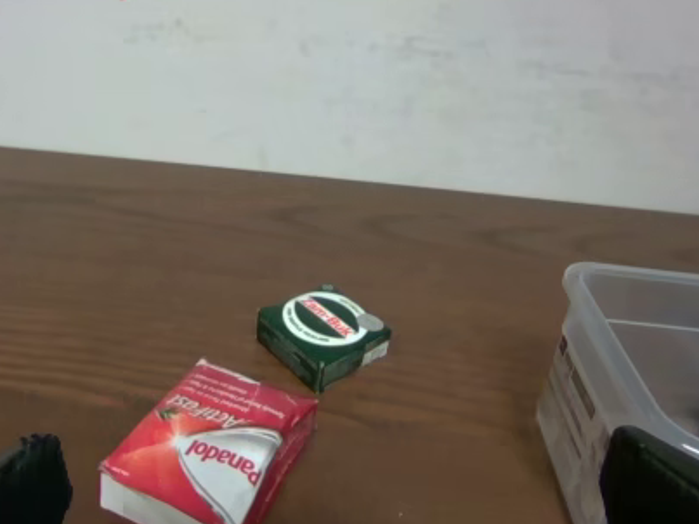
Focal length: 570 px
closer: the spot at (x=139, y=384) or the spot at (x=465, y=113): the spot at (x=139, y=384)
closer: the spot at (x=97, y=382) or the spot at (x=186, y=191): the spot at (x=97, y=382)
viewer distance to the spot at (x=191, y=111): 22.8 inches
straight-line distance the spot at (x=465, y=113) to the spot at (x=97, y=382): 17.1 inches
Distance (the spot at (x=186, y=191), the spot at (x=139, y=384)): 10.7 inches
